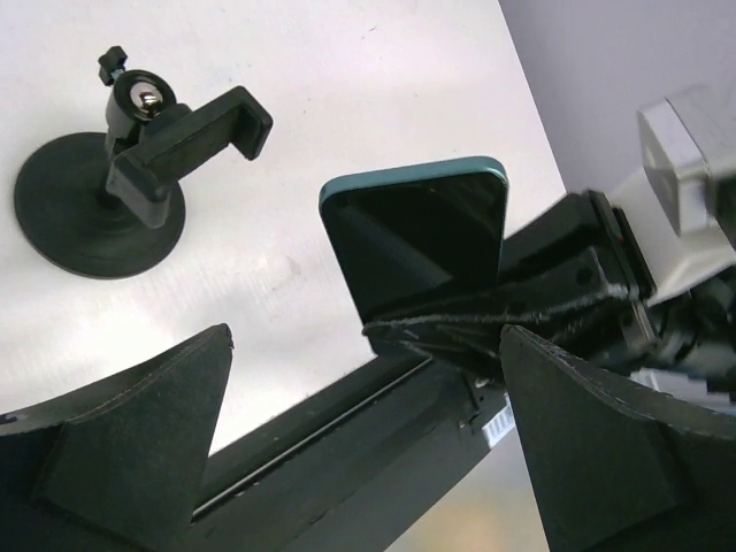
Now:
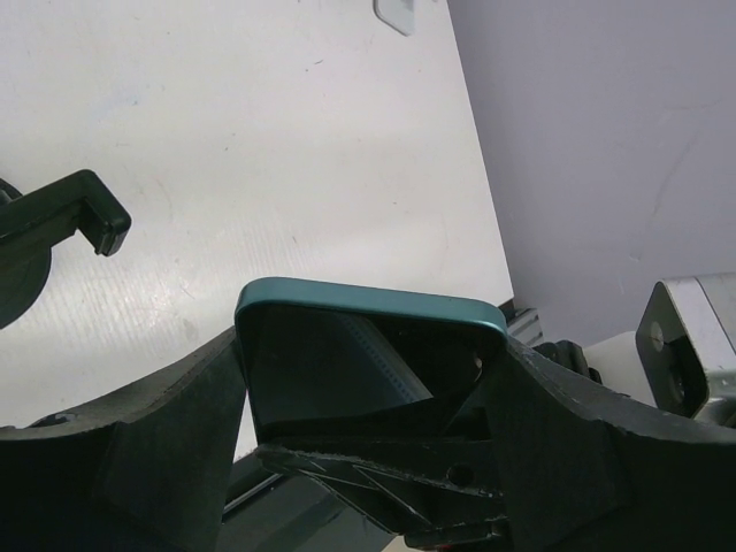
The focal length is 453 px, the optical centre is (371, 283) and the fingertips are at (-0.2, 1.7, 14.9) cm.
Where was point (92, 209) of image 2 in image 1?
[248, 113]
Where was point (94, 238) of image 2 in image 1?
[243, 145]
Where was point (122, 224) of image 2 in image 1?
[268, 124]
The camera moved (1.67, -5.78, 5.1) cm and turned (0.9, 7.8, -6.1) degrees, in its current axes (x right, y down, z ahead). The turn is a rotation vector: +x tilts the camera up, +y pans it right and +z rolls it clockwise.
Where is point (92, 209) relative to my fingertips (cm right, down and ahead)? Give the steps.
Same point in image 1: (248, 113)
Lens distortion: small
Without the rotation = (248, 113) rotated by (-0.9, -7.8, 6.1) degrees = (200, 98)
Shift in y = 98 - 209 = -111 px
Pixels from centre = 98 - 283 = -185 px
Depth = (focal length * move down - pixels from centre * move ahead) / shift = (453 * (-5.78) - (-185) * 5.1) / (-111) = (-2618.34 - (-943.5)) / (-111) = -1674.84 / (-111) = 15.1 cm
Right of the camera = (x - centre x) * depth / focal length = (92 - 371) * 15.1 / 453 = -9.3 cm
Down from the camera = (y - centre y) * depth / focal length = (209 - 283) * 15.1 / 453 = -2.5 cm
From the fingertips = (right, down, depth) - fingertips = (-9.3, -2.5, 15.1) - (-0.2, 1.7, 14.9) = (-9.1, -4.2, 0.2) cm
Is that point where the fingertips would close? no
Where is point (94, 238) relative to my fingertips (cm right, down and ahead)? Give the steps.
Same point in image 1: (243, 145)
Lens distortion: small
Without the rotation = (243, 145) rotated by (-0.9, -7.8, 6.1) degrees = (190, 130)
Shift in y = 130 - 238 = -108 px
Pixels from centre = 130 - 283 = -153 px
Depth = (focal length * move down - pixels from centre * move ahead) / shift = (453 * (-5.78) - (-153) * 5.1) / (-108) = (-2618.34 - (-780.3)) / (-108) = -1838.04 / (-108) = 17.0 cm
Right of the camera = (x - centre x) * depth / focal length = (94 - 371) * 17.0 / 453 = -10.4 cm
Down from the camera = (y - centre y) * depth / focal length = (238 - 283) * 17.0 / 453 = -1.7 cm
From the fingertips = (right, down, depth) - fingertips = (-10.4, -1.7, 17.0) - (-0.2, 1.7, 14.9) = (-10.2, -3.4, 2.1) cm
Is that point where the fingertips would close? no
